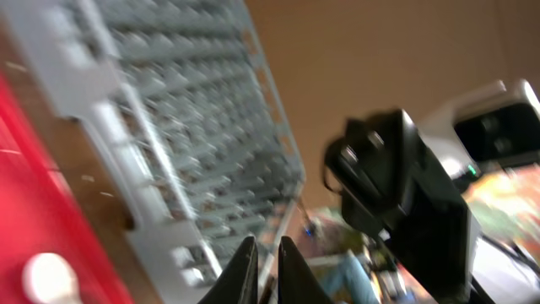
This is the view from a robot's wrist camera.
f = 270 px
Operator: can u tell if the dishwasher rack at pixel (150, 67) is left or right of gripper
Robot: Left.
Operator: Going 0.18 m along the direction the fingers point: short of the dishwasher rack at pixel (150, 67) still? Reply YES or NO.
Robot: YES.
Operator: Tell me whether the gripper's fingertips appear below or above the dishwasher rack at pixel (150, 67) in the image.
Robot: Below.
